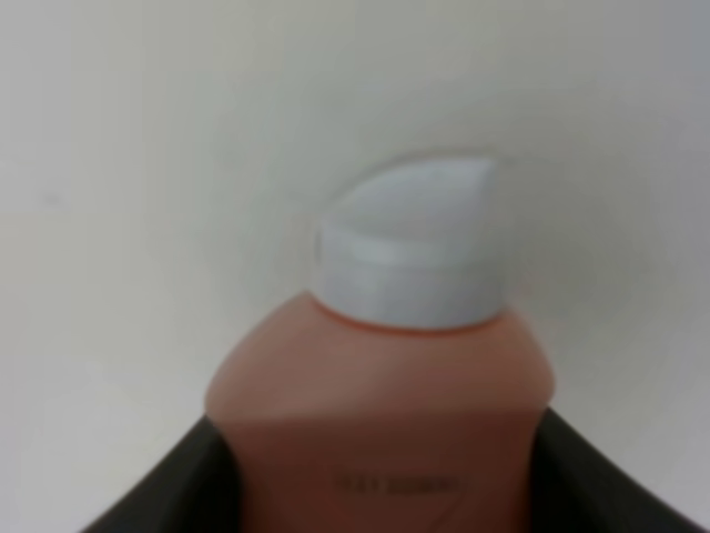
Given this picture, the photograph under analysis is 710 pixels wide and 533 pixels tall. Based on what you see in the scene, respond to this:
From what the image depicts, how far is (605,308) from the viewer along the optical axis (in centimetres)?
15.9

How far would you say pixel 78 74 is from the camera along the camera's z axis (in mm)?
152

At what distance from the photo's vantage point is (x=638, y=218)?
0.15 meters

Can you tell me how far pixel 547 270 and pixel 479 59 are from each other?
1.99 inches

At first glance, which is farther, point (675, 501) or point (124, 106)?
point (124, 106)

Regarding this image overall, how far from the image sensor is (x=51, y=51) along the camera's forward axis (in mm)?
151

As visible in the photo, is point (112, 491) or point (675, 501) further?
point (112, 491)

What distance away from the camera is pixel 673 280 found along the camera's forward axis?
0.512ft

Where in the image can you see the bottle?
(383, 410)

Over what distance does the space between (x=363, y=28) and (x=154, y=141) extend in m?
0.06

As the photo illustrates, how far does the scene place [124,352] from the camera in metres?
0.17

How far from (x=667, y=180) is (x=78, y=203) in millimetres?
136

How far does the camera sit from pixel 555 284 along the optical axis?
0.16 metres

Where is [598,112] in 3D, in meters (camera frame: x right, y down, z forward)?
(0.053, -0.034, 0.146)

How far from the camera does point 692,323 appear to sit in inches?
6.25

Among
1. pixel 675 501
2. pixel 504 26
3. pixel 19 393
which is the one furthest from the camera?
pixel 19 393

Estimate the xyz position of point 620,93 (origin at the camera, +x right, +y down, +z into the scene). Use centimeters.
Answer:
(5.7, -3.8, 14.5)
